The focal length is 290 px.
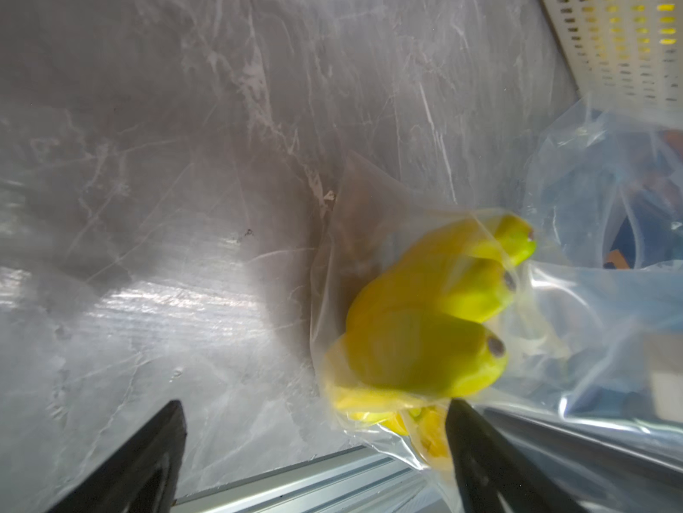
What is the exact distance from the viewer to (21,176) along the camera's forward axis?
92 mm

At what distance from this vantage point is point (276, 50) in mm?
131

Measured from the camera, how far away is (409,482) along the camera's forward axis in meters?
0.383

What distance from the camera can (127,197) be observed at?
0.113 m

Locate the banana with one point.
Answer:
[428,319]

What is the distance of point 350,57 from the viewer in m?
0.154

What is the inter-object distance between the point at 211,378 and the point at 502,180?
0.960 feet

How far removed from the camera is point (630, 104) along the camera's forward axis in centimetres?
27.8

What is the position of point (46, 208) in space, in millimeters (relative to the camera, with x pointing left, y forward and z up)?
(110, 99, 17)

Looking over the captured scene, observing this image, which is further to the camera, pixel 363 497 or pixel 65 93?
pixel 363 497

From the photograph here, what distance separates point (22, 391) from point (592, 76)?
1.440 ft

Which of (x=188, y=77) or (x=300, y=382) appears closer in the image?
(x=188, y=77)

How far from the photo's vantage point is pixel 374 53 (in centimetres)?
16.2

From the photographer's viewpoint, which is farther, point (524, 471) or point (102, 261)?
point (102, 261)

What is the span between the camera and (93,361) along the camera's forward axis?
12.3cm

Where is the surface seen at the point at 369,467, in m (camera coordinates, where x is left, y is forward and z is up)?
(-0.028, 0.313, -0.208)

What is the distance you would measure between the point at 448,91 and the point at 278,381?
22.1cm

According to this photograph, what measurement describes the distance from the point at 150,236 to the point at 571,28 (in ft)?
1.084
